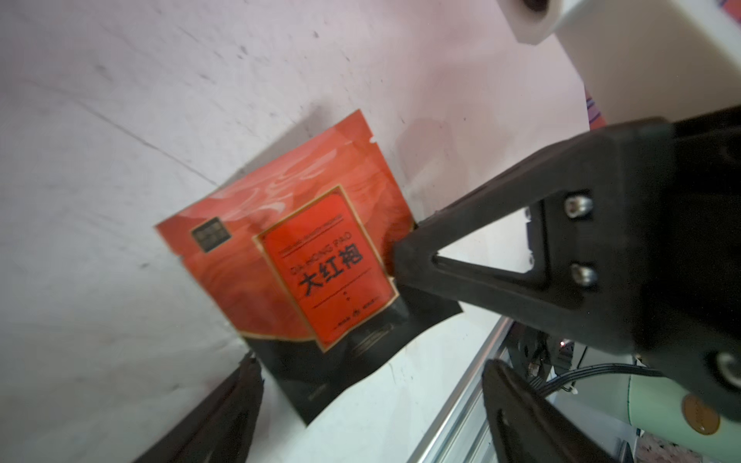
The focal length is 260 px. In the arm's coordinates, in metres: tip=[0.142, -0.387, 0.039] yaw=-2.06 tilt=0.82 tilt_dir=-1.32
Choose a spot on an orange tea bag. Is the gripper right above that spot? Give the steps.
Orange tea bag: at (321, 261)
Going straight down, the gripper lands at: (345, 356)
Gap right in the picture ≈ -0.013 m
Gap up in the picture ≈ 0.039 m
Picture right, in the arm's axes = (cos(yaw), sin(yaw)) = (cos(-2.06), sin(-2.06)) = (-0.470, -0.883)
Picture up, in the arm's axes = (-sin(yaw), cos(yaw)) = (0.883, -0.470)
Move = gap right × picture right + gap up × picture up = -0.013 × (-0.470, -0.883) + 0.039 × (0.883, -0.470) = (0.041, -0.007) m
Goal = tip + move = (0.142, -0.387) + (0.041, -0.007) = (0.183, -0.394) m
Distance to move = √(0.041² + (-0.007)²) = 0.042 m
Lined up (within 0.02 m)? 0.042 ≥ 0.02, so no
